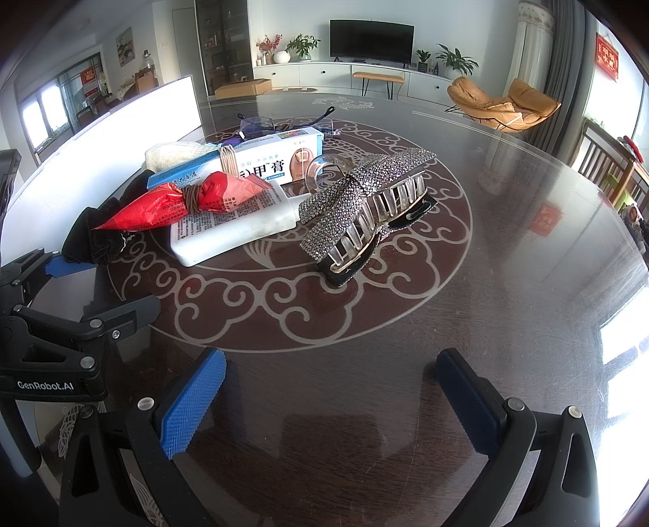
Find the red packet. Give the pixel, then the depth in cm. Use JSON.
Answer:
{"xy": [179, 203], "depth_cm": 13.8}

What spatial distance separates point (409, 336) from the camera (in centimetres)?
12.4

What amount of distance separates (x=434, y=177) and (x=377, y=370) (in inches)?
7.62

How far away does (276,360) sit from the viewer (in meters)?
0.117

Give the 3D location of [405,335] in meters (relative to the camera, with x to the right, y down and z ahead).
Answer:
(0.040, 0.030, 0.124)

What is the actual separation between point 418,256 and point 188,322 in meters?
0.148

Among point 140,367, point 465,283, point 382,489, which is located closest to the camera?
point 382,489

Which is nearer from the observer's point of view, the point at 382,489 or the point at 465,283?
the point at 382,489

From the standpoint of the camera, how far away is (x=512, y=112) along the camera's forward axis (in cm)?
101.5

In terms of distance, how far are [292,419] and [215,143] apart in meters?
0.333

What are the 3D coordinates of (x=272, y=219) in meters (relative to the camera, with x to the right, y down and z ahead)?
(-0.036, -0.038, 0.157)

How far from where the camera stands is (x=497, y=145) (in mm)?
303

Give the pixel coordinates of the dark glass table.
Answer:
(507, 264)

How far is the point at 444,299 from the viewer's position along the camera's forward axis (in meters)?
0.136

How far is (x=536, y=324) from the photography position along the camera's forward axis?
12.2 centimetres

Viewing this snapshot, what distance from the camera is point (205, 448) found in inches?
3.46

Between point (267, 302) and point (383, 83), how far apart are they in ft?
9.016

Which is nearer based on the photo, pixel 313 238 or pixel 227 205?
pixel 313 238

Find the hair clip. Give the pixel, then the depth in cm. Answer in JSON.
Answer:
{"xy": [365, 203], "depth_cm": 12.0}

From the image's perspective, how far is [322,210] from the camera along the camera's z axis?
0.122m
